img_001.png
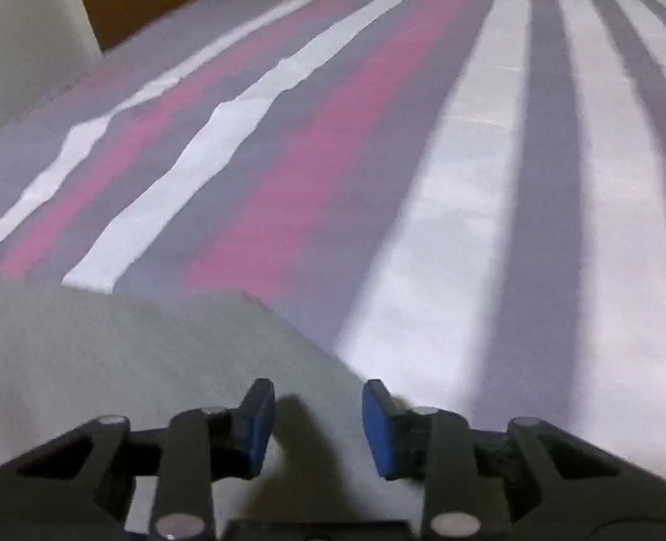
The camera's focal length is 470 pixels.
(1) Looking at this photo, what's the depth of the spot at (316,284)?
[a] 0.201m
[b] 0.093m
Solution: [a] 0.201m
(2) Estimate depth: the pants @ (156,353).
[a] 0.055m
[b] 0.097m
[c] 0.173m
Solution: [c] 0.173m
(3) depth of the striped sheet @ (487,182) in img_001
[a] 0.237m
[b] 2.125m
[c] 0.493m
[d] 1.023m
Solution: [a] 0.237m
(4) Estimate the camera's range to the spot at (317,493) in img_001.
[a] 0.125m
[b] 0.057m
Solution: [a] 0.125m
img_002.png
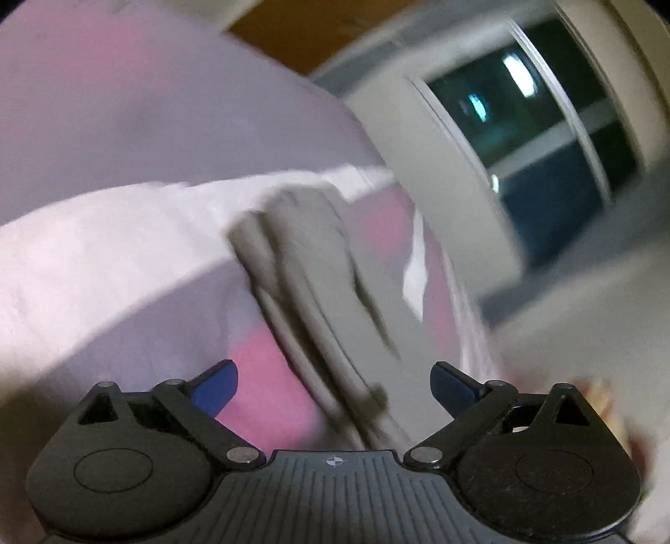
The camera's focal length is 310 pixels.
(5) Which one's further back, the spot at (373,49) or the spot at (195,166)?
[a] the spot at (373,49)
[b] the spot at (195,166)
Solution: [a] the spot at (373,49)
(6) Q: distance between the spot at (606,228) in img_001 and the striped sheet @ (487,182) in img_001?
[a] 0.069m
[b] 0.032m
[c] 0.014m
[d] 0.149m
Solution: [a] 0.069m
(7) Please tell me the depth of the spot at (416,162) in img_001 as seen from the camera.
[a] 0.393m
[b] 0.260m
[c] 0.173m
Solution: [b] 0.260m
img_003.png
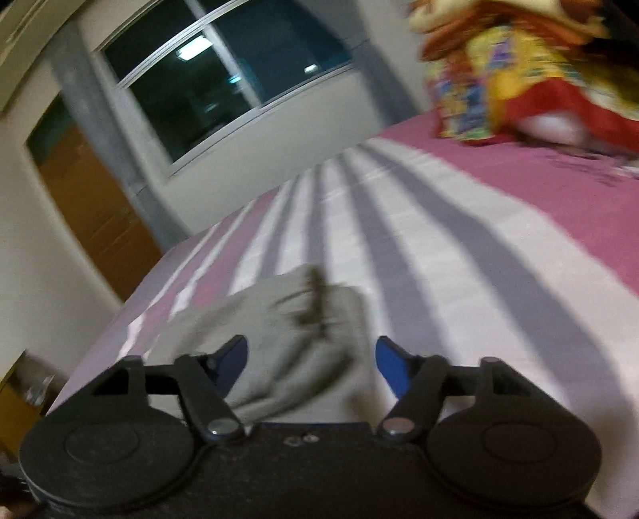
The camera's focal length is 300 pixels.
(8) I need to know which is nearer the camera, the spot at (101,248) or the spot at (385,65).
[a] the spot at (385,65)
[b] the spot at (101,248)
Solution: [a] the spot at (385,65)
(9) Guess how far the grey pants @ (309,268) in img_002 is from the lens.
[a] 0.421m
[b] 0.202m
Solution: [b] 0.202m
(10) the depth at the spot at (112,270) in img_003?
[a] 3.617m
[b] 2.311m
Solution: [b] 2.311m
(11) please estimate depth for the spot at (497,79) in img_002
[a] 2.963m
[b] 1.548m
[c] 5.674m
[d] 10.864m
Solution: [b] 1.548m
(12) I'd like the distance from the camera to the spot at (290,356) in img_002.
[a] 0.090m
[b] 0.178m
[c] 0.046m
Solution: [b] 0.178m
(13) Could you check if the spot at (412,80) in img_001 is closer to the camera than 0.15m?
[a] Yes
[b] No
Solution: [b] No
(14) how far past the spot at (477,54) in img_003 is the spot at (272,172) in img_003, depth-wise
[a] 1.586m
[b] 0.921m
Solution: [a] 1.586m
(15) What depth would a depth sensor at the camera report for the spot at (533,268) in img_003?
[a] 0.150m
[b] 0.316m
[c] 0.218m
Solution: [c] 0.218m
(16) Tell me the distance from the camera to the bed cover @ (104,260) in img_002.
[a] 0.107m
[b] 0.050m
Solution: [a] 0.107m
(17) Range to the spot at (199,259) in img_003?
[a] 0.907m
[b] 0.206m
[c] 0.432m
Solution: [a] 0.907m
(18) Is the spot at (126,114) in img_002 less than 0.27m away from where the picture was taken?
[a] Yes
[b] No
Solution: [a] Yes
